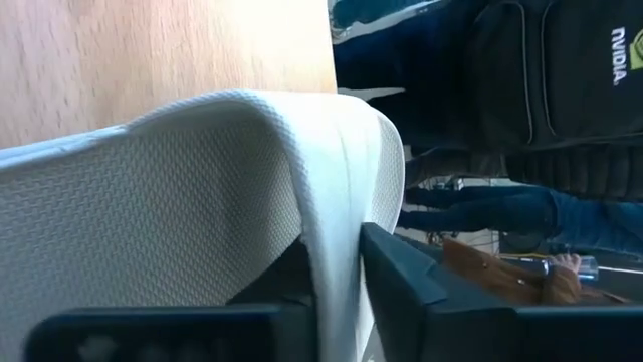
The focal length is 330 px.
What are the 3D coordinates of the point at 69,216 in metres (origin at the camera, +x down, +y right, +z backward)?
(0.012, -0.088, -0.113)

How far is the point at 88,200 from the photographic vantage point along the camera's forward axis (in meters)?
0.11

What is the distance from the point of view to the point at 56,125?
19.8 cm

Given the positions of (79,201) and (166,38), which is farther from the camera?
(166,38)

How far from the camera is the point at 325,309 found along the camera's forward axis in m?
0.08

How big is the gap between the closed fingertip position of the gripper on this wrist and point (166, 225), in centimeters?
6.8

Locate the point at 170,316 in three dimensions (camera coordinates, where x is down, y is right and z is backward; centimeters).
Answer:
(1.5, -1.6, -3.5)

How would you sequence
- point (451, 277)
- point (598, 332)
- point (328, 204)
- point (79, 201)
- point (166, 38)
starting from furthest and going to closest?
point (166, 38) → point (79, 201) → point (328, 204) → point (451, 277) → point (598, 332)

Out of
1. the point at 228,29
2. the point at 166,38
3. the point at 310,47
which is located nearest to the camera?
the point at 166,38

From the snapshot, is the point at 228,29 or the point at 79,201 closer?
the point at 79,201

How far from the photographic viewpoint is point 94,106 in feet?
0.70

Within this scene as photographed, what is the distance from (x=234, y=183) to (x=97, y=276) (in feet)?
0.20

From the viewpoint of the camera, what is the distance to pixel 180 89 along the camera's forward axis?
258 millimetres

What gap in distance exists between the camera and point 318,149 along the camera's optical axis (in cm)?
9.1

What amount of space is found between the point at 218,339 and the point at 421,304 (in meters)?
0.04

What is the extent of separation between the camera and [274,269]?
72 mm

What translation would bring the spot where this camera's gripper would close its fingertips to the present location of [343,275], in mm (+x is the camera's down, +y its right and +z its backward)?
(7, -4, 21)

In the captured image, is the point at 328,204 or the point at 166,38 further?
the point at 166,38

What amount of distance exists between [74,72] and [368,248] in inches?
8.65

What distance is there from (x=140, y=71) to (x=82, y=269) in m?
0.17

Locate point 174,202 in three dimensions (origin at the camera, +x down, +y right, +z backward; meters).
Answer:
(0.008, -0.053, -0.118)

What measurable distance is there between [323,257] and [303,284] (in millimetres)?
16

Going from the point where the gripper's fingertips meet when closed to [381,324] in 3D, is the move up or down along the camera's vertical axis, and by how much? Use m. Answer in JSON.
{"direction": "down", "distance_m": 0.020}

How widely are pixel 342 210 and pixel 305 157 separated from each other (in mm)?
23

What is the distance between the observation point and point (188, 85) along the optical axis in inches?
10.38

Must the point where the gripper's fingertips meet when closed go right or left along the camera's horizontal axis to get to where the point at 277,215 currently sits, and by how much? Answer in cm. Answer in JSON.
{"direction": "left", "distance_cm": 2.8}

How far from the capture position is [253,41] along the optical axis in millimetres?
315
